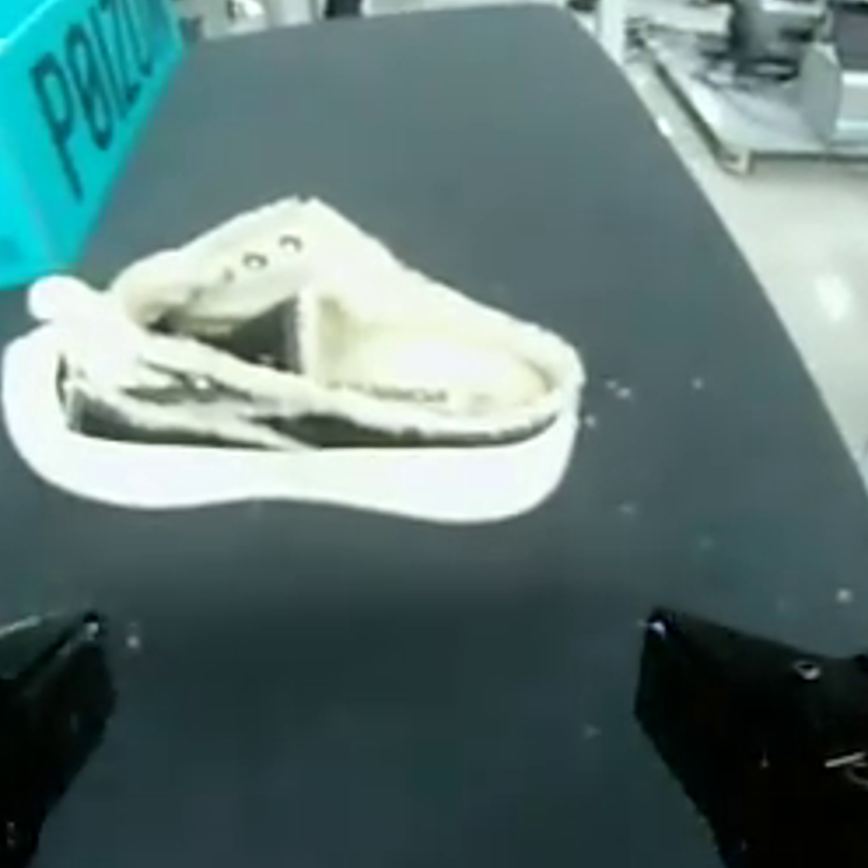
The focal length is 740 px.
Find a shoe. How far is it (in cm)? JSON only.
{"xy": [376, 397], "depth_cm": 30.9}
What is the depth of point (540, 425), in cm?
28.0
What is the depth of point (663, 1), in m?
2.605
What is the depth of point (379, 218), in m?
0.454
